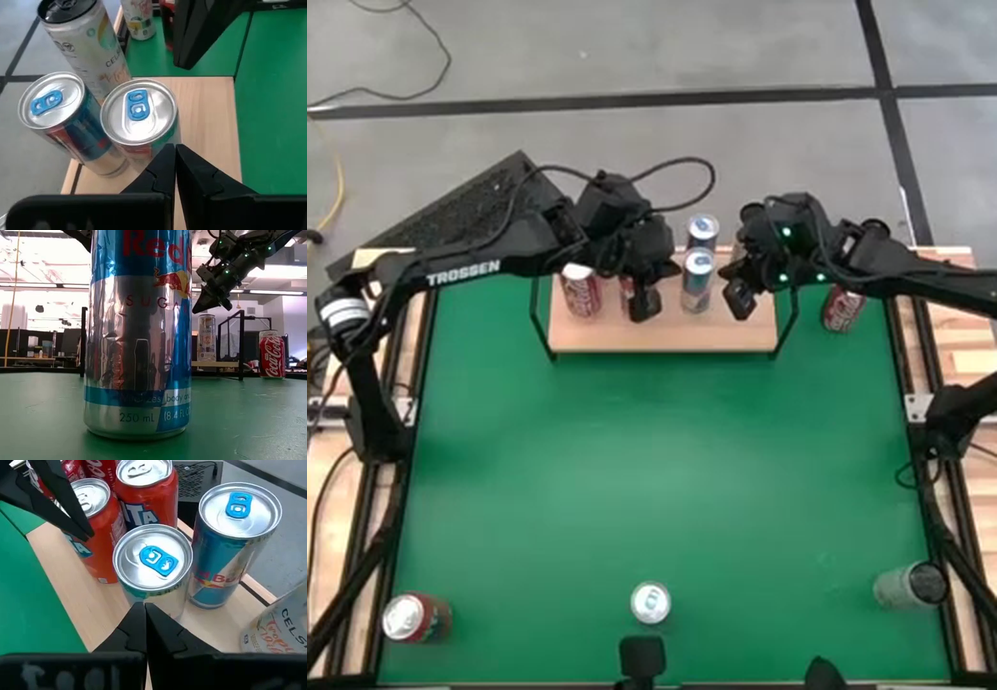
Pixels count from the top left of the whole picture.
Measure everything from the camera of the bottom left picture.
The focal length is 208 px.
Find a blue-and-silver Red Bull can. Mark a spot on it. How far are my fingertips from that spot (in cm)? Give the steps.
Where the fingertips would meet: pixel (144, 611), depth ≈ 10.9 cm
Blue-and-silver Red Bull can: pixel (235, 543), depth ≈ 13.6 cm
Forward = object depth − fingertip depth = 13.6 − 10.9 = 2.7 cm
Right of the fingertips ≈ 6.3 cm
Down from the fingertips ≈ -4.0 cm
Distance = √(forward² + right² + down²) = √(2.7² + 6.3² + (-4.0)²) = 7.9 cm
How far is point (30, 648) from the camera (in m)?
0.310
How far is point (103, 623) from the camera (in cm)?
26.2
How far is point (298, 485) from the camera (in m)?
1.309
